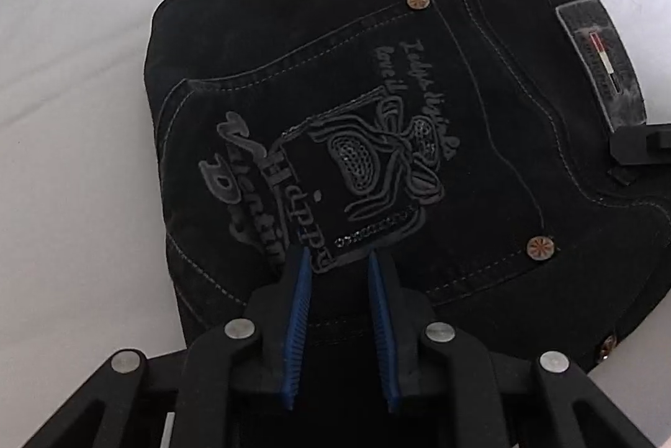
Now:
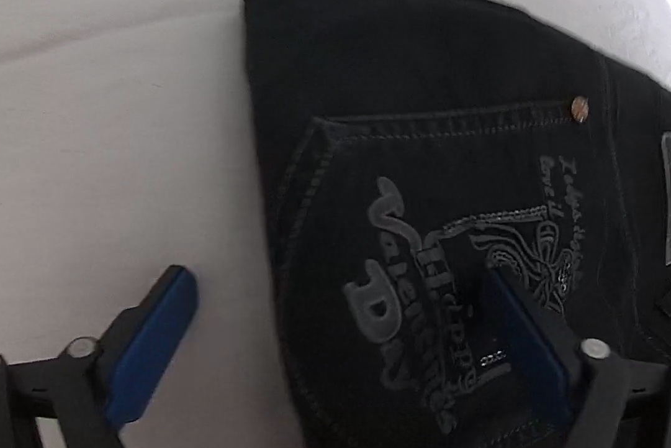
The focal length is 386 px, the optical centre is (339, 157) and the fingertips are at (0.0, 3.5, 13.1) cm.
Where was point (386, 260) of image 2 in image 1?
[231, 162]
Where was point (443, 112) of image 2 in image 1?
[281, 57]
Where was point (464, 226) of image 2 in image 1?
[303, 128]
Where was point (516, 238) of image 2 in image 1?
[357, 121]
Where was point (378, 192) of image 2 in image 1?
[225, 119]
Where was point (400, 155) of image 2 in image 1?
[244, 99]
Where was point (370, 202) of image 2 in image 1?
[217, 124]
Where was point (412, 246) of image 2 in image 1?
[255, 156]
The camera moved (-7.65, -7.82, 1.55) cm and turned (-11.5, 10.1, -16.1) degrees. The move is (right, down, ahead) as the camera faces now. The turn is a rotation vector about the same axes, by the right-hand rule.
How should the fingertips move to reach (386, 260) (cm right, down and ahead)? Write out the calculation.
In image 1: (231, 162)
Lens distortion: small
Without the rotation = (231, 162) rotated by (11.5, -10.1, 16.1) degrees = (164, 38)
Shift in x = 164 − 386 = -222 px
Pixels from centre = 164 − 339 = -175 px
Depth = (focal length × move right − pixels from centre × move ahead) ÷ shift = (386 × (-7.65) − (-175) × 1.55) ÷ (-222) = (-2952.9 − (-271.25)) ÷ (-222) = -2681.65 ÷ (-222) = 12.1 cm
Right of the camera = (x − centre x) × depth ÷ focal length = (386 − 339) × 12.1 ÷ 386 = 1.5 cm
Down from the camera = (y − centre y) × depth ÷ focal length = (260 − 157) × 12.1 ÷ 386 = 3.2 cm
Offset = (right, down, depth) − fingertips = (1.5, 3.2, 12.1) − (0.0, 3.5, 13.1) = (1.5, -0.3, -1.0) cm
If I closed now, would that point be between the fingertips? yes
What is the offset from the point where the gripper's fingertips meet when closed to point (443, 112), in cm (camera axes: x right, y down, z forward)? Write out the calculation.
In image 1: (281, 57)
Lens distortion: small
Without the rotation = (281, 57) rotated by (11.5, -10.1, 16.1) degrees = (248, -61)
Shift in x = 248 − 443 = -195 px
Pixels from centre = 248 − 339 = -91 px
Depth = (focal length × move right − pixels from centre × move ahead) ÷ shift = (386 × (-7.65) − (-91) × 1.55) ÷ (-195) = (-2952.9 − (-141.05)) ÷ (-195) = -2811.85 ÷ (-195) = 14.4 cm
Right of the camera = (x − centre x) × depth ÷ focal length = (443 − 339) × 14.4 ÷ 386 = 3.9 cm
Down from the camera = (y − centre y) × depth ÷ focal length = (112 − 157) × 14.4 ÷ 386 = -1.7 cm
Offset = (right, down, depth) − fingertips = (3.9, -1.7, 14.4) − (0.0, 3.5, 13.1) = (3.9, -5.2, 1.3) cm
If I closed now, would that point be between the fingertips? no
